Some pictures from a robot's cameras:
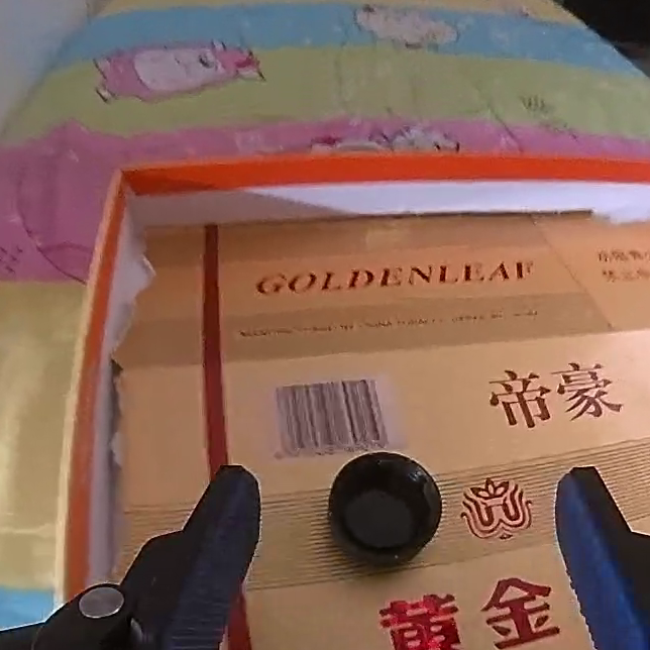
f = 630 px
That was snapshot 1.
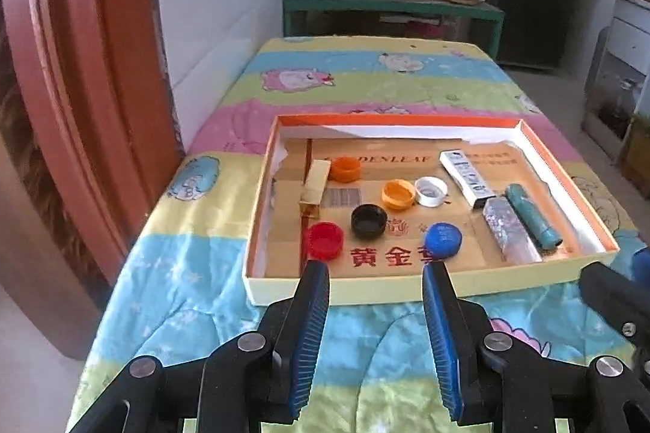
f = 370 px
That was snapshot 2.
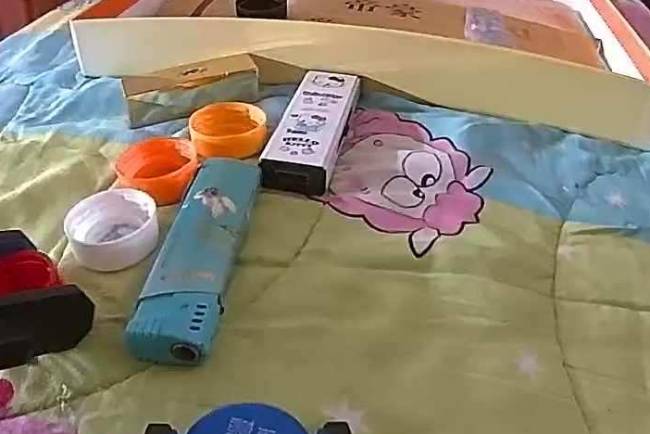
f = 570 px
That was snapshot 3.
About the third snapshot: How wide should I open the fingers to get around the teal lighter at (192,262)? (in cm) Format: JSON {"answer_cm": 2.2}
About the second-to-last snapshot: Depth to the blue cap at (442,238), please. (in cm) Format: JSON {"answer_cm": 29.3}
